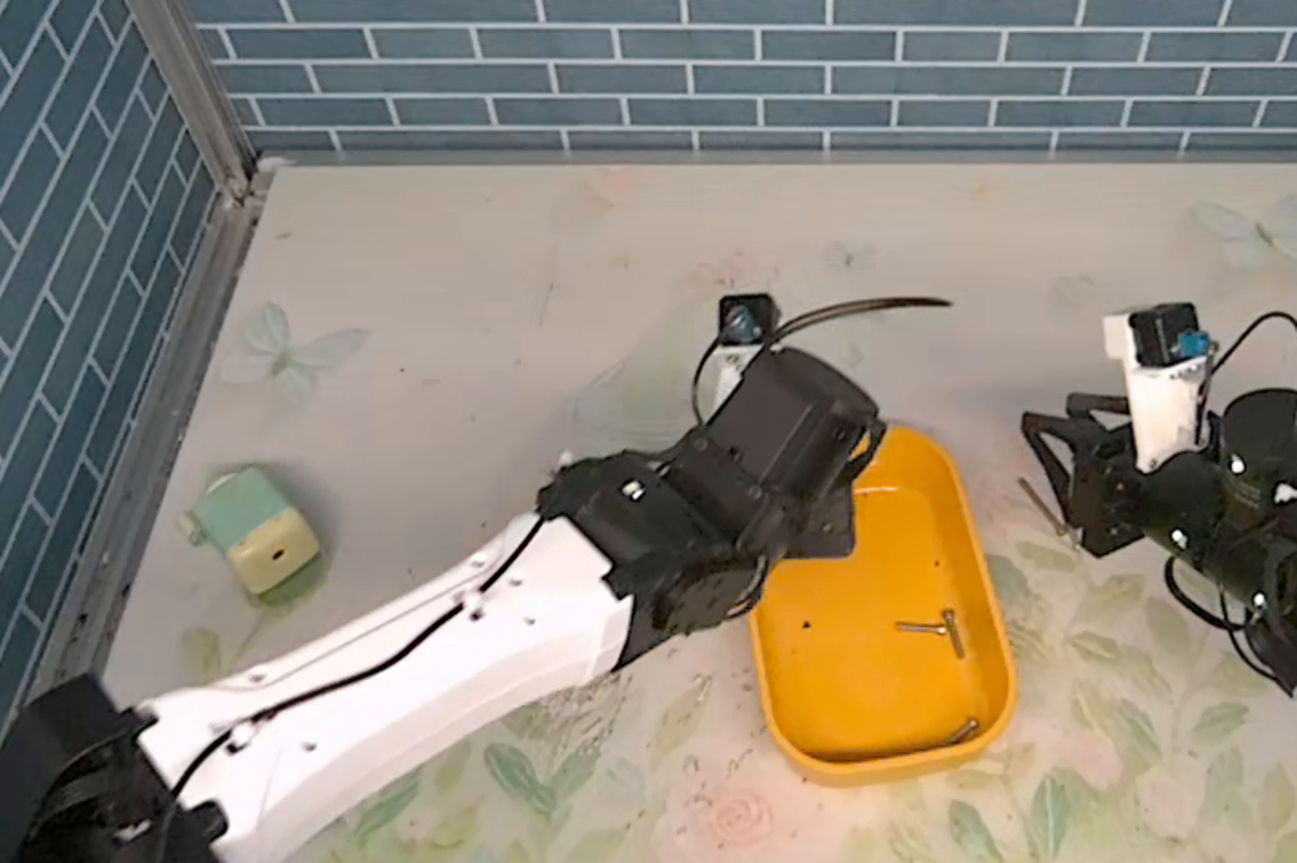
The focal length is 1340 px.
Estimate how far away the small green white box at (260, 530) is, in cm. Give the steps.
Endpoints: (202, 485), (319, 575)
Actual size: about 10.3 cm
Size in pixels = sqrt((319 - 202)^2 + (575 - 485)^2) = 148 px
Distance = focal length * actual size / size in pixels = 1340 * 10.3 / 148 = 93.3 cm
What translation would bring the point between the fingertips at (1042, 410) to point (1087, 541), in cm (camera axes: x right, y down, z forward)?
1.2, 6.7, -8.6
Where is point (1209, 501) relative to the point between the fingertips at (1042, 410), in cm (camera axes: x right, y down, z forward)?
7.1, 3.7, -12.4
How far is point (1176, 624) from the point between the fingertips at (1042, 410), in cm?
21.4
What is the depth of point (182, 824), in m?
0.419
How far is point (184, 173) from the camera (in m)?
1.203
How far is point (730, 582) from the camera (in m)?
0.596
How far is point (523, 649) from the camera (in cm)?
51.7
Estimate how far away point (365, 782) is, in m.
0.485
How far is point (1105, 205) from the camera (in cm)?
120.6
